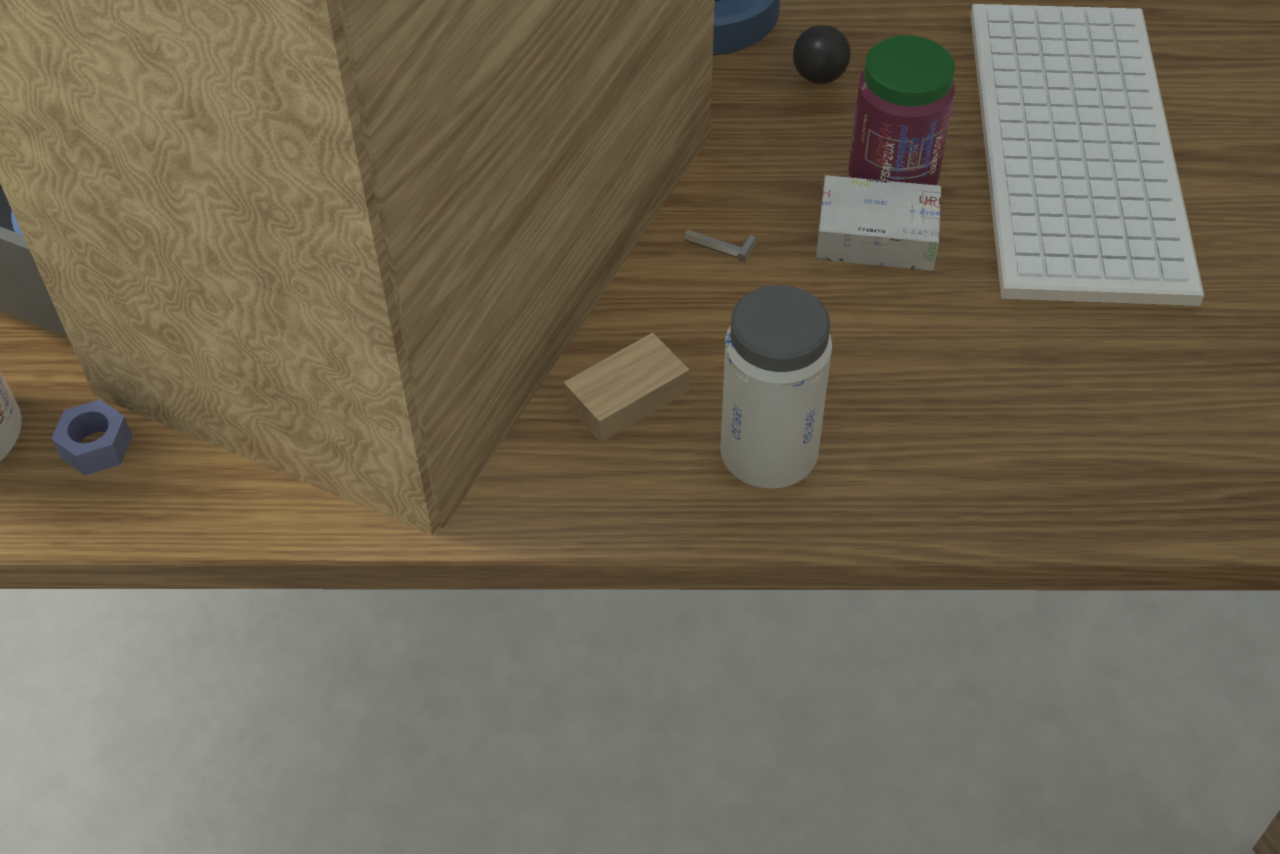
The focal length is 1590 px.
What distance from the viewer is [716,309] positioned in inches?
41.60

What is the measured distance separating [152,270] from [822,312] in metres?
0.368

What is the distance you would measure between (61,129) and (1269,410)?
2.386ft

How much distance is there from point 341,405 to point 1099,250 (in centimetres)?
51.9

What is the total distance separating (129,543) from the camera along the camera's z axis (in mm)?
946

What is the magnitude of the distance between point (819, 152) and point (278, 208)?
0.496 m

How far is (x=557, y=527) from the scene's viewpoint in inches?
37.38

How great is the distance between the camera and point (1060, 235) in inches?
42.30

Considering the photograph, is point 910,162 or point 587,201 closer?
point 587,201

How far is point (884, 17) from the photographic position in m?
1.246

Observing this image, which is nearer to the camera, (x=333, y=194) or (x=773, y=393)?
(x=333, y=194)

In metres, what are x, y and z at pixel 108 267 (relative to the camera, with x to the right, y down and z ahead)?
(-0.296, -0.089, 0.887)

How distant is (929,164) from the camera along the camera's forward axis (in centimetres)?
108.8

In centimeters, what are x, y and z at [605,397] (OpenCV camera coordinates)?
(-2.1, -1.8, 98.3)

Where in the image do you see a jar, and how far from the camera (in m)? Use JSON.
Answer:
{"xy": [903, 111], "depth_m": 1.048}

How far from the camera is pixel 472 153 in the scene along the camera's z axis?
811 mm

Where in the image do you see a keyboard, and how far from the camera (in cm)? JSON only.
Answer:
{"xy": [1080, 158], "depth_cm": 111.9}

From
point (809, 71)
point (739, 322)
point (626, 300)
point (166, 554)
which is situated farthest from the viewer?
point (809, 71)

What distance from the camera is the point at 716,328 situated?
3.433 ft
